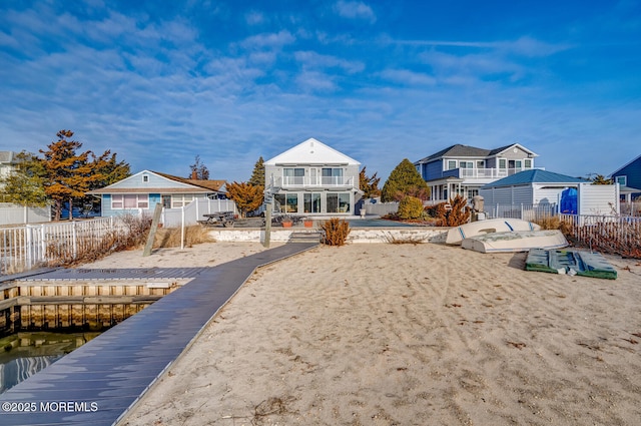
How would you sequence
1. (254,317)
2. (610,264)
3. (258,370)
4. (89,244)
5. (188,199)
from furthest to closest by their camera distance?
1. (188,199)
2. (89,244)
3. (610,264)
4. (254,317)
5. (258,370)

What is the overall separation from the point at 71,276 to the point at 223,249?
5.13 meters

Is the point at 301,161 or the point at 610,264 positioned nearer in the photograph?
the point at 610,264

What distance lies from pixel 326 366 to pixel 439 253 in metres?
8.37

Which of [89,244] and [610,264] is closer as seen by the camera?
[610,264]

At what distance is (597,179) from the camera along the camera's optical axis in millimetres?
31797

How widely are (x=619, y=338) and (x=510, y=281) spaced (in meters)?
3.05

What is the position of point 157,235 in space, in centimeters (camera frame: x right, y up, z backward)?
(-627, -85, -1276)

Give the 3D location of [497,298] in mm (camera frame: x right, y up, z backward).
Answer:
(3228, -1554, -6051)

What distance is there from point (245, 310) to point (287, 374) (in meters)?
2.25

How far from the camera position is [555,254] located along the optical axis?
9.15 metres

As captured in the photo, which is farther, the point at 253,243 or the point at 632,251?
the point at 253,243

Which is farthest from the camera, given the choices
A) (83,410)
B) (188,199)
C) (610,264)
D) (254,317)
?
(188,199)

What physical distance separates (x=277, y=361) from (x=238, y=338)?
0.89m

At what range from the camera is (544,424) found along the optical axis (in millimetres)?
2596

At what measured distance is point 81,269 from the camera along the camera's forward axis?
8.47 meters

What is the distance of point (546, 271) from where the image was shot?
7961 mm

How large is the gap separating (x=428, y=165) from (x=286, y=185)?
65.4 ft

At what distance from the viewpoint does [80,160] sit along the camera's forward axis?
31766 mm

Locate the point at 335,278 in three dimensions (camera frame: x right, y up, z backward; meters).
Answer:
(0.34, -1.54, -7.82)

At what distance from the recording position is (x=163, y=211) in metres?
15.5

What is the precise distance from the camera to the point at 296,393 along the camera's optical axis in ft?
10.2

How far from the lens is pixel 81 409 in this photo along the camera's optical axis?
274 centimetres
